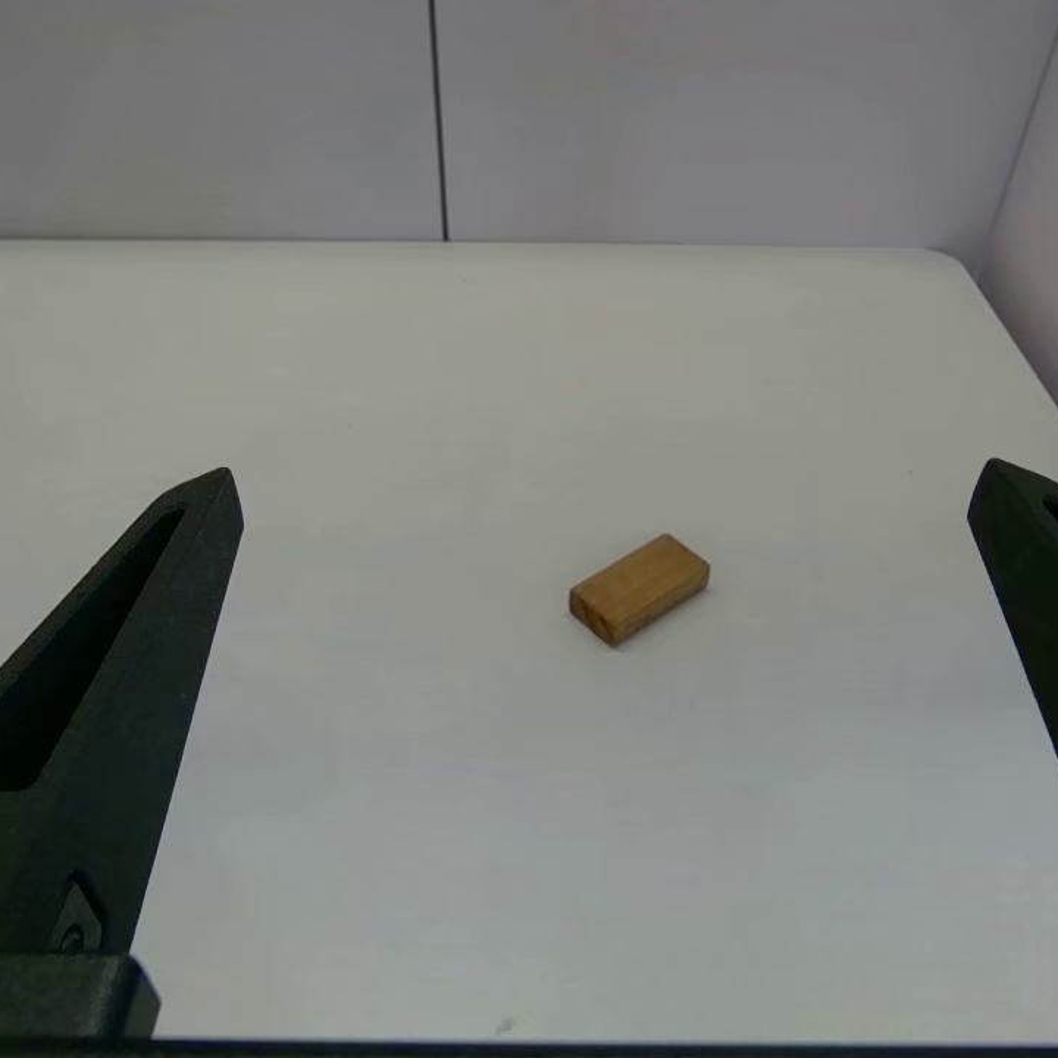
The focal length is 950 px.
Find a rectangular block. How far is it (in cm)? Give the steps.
Location: (638, 588)
Edge pixels: (620, 559), (659, 618)
Apparent size = √((659 - 620)² + (618 - 559)²) = 71 px
True size ≈ 3.3 cm
Depth = focal length × true size / apparent size = 950 × 3.3 / 71 = 44.2 cm
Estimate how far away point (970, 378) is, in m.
0.59
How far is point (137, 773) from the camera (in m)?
0.09
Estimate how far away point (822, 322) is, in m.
0.65
